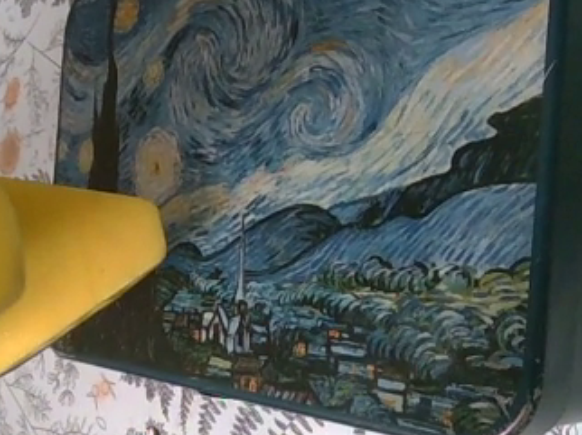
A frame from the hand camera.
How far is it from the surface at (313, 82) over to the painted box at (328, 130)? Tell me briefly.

Around 1.3 cm.

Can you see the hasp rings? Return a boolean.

False

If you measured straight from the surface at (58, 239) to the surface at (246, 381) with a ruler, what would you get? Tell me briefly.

Close to 5.7 cm.

